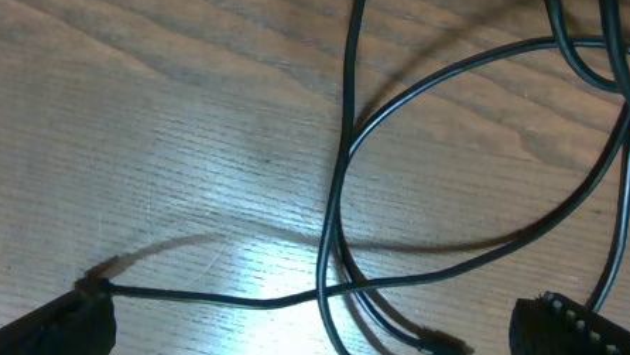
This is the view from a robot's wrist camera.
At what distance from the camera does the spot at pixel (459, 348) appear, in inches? 9.6 inches
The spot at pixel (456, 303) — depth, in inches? 9.3 inches
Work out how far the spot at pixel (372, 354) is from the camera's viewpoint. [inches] 9.7 inches
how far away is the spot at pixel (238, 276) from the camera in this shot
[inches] 9.2 inches
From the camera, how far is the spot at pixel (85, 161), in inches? 8.5 inches
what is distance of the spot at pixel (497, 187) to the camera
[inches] 8.5 inches
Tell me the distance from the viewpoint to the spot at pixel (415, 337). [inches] 9.5 inches
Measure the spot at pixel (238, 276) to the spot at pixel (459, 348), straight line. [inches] 4.8 inches
